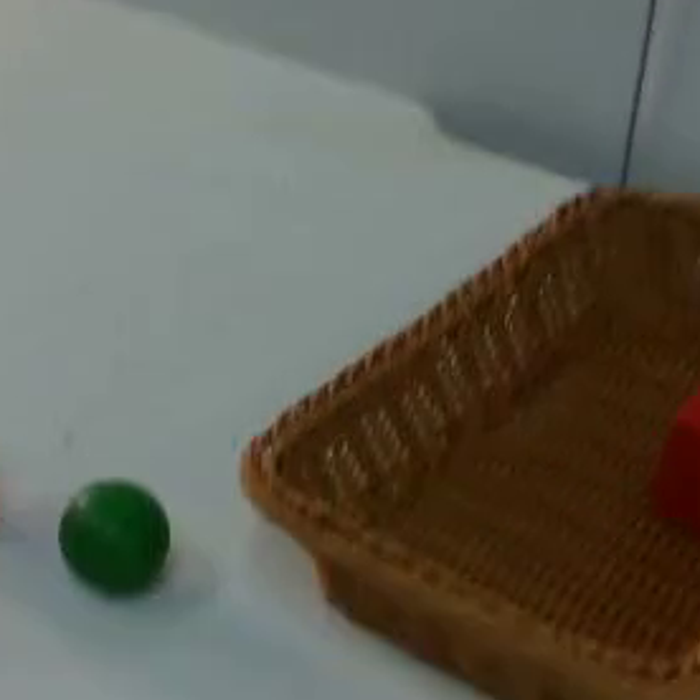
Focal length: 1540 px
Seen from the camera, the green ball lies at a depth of 58.3 cm.
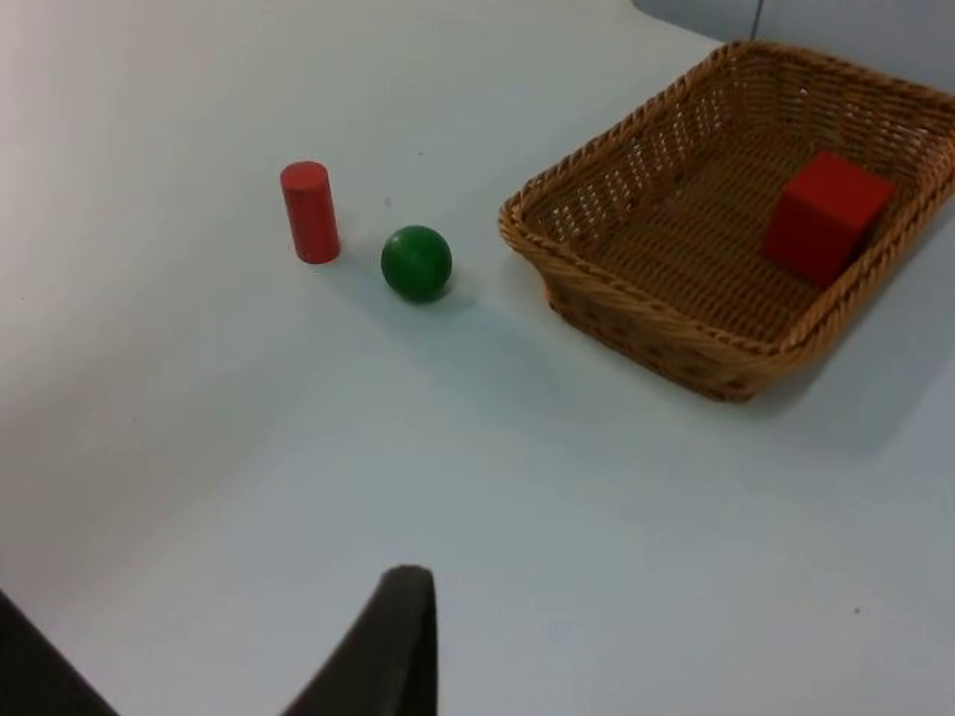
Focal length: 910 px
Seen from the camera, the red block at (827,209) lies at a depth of 51.4 cm.
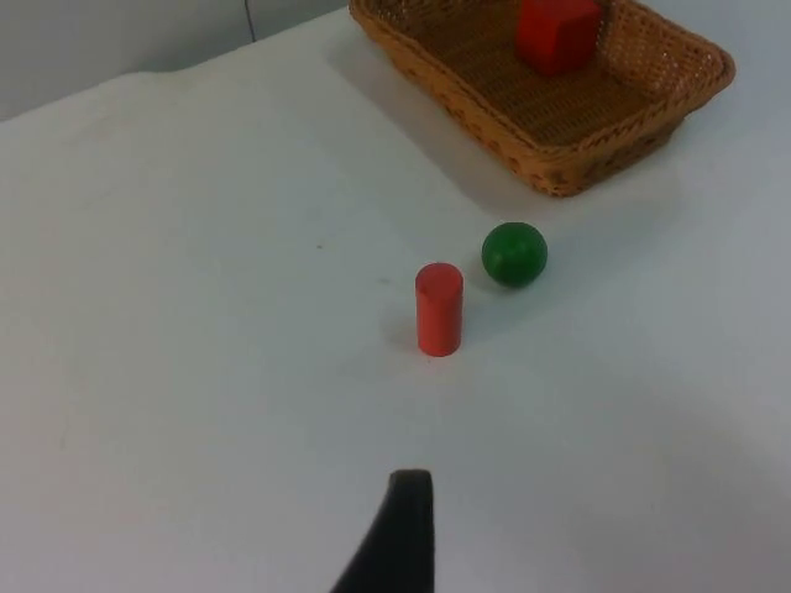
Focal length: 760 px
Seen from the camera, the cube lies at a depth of 62.7 cm.
